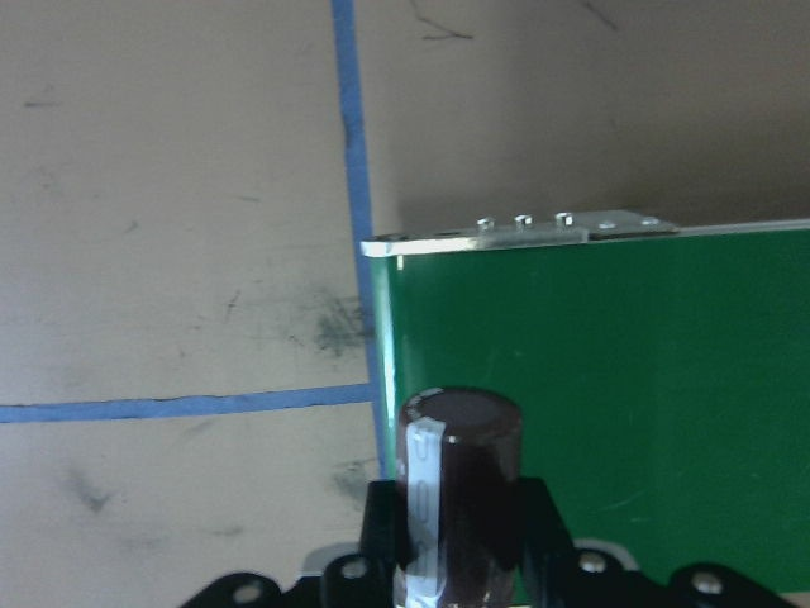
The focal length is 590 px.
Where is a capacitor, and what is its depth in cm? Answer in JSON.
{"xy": [457, 433], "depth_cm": 13.7}
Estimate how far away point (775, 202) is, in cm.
27.1
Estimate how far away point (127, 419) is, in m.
0.310
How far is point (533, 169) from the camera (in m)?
0.272
